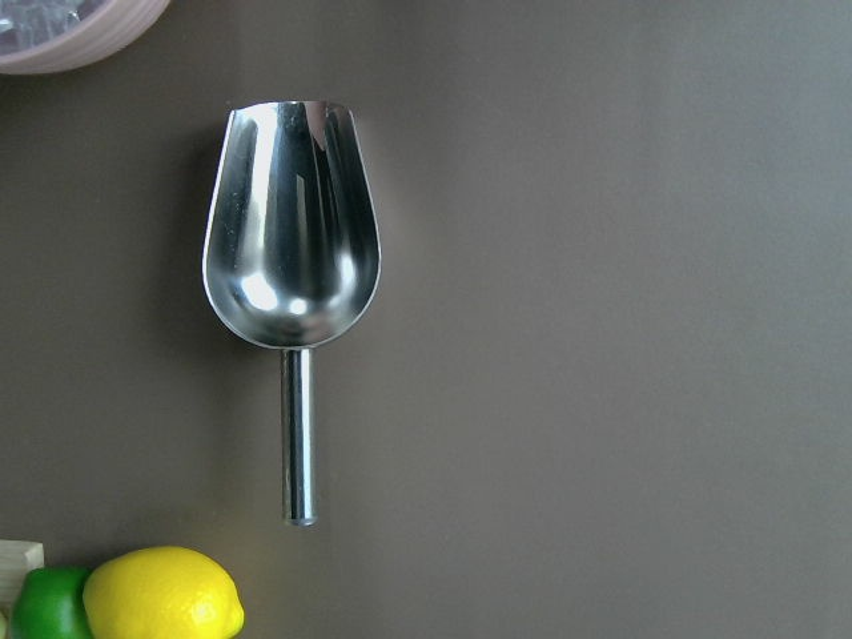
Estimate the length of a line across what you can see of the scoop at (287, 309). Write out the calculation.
True span ≈ 8.1 cm
Edges: (208, 296), (356, 321)
Apparent span = √((356 − 208)² + (321 − 296)²) = 150 px
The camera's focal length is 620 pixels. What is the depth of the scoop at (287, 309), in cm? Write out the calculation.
Distance from the camera = focal length × true span ÷ apparent span = 620 × 8.1 ÷ 150 = 33.5 cm
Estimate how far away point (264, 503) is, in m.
0.388
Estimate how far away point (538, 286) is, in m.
0.376
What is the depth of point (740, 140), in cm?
36.7
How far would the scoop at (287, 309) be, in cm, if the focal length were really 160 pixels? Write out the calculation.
Distance from the camera = focal length × true span ÷ apparent span = 160 × 8.1 ÷ 150 = 8.6 cm
